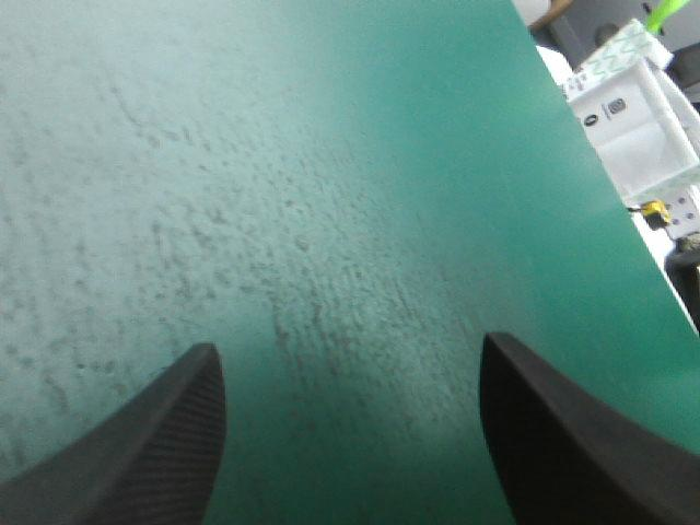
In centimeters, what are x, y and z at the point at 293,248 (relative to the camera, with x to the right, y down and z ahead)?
(-2.8, 0.7, 28.7)

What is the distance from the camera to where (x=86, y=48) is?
25.4cm

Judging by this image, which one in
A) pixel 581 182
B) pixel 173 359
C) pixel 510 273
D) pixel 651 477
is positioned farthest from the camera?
pixel 581 182

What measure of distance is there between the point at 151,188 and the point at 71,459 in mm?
184

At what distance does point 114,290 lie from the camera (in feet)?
0.703

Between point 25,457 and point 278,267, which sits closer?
point 25,457

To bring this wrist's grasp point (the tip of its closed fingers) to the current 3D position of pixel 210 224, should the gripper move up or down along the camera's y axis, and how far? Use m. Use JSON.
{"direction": "up", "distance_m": 0.037}

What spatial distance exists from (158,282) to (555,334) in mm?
329

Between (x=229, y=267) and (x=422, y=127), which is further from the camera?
(x=422, y=127)

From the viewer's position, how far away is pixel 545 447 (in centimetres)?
8.7

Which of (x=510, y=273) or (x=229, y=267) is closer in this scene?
(x=229, y=267)

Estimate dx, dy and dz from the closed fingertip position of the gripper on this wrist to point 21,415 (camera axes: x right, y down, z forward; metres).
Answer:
(-0.106, 0.026, 0.056)

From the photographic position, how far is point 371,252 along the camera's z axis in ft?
1.081

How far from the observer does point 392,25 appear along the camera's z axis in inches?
19.41

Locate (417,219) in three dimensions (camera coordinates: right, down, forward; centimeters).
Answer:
(5.0, -1.1, 37.9)

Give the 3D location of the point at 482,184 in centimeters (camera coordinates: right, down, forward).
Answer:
(12.0, -4.5, 47.4)

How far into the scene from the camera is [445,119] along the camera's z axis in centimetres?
48.0

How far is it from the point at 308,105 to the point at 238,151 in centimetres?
8.0

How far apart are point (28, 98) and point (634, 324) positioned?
0.564 m

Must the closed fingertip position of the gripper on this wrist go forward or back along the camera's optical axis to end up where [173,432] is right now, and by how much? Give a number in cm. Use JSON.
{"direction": "back", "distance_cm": 3.1}

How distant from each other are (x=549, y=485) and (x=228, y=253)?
19.5cm

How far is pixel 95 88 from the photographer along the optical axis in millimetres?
247

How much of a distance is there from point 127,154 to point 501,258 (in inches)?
11.76

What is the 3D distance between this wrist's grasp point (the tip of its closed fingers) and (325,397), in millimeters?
145

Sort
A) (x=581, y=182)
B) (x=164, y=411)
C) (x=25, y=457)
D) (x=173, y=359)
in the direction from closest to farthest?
(x=164, y=411) < (x=25, y=457) < (x=173, y=359) < (x=581, y=182)

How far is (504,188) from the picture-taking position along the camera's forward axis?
0.500 meters

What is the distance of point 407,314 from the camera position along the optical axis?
1.074ft
